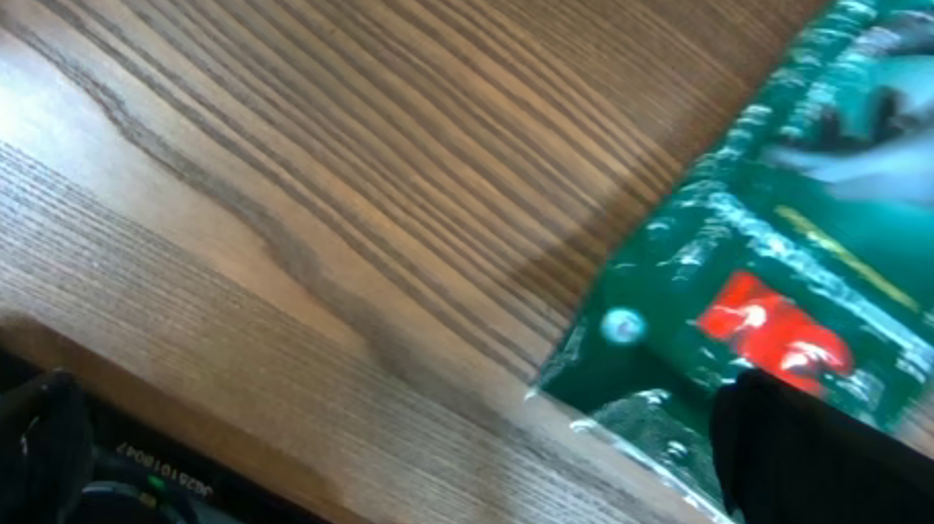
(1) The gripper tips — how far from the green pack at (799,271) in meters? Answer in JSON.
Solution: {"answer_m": 0.239}
